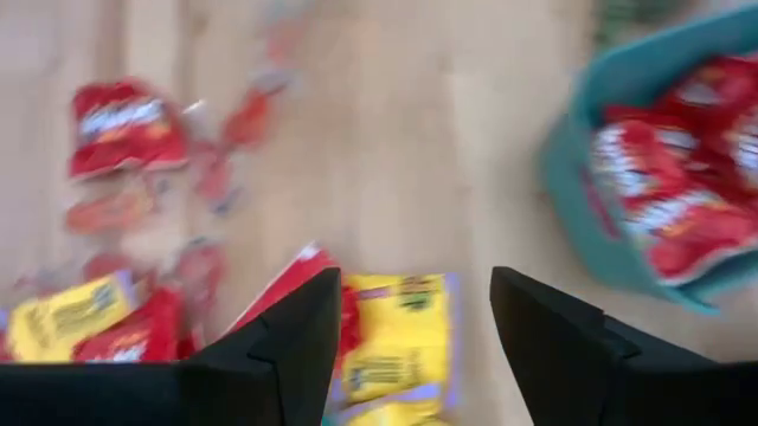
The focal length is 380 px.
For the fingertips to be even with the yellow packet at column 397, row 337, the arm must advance 9.8 cm.
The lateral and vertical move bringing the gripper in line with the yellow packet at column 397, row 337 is 0.0 cm to the left and 9.7 cm down.
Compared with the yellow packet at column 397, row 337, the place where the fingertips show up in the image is higher.
